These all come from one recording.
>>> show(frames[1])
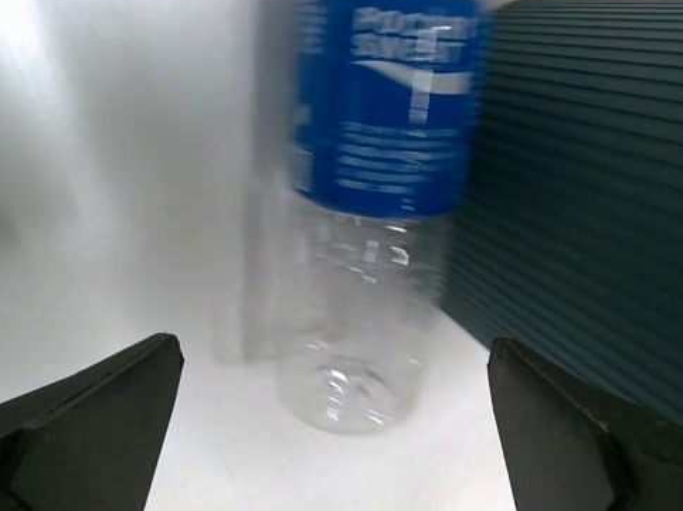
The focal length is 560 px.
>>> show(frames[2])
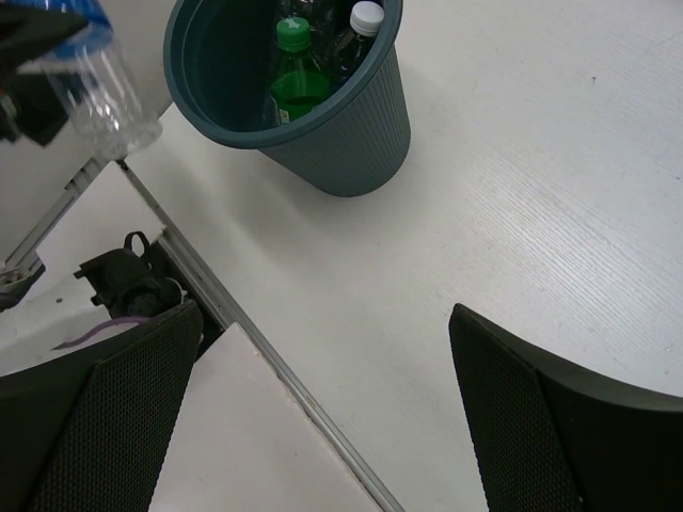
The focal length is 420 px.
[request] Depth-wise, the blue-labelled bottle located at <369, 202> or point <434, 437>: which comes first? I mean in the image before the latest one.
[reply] blue-labelled bottle located at <369, 202>
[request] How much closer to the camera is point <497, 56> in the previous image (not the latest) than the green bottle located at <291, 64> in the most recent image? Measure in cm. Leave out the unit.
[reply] 18
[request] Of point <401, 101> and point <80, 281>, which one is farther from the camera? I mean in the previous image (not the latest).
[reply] point <80, 281>
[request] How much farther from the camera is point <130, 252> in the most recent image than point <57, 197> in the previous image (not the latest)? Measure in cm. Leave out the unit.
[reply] 37
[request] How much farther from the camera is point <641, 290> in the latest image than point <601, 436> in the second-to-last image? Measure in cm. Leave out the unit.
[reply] 37
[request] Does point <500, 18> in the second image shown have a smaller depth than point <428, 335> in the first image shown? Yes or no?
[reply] No
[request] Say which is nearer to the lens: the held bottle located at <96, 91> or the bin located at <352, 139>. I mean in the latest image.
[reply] held bottle
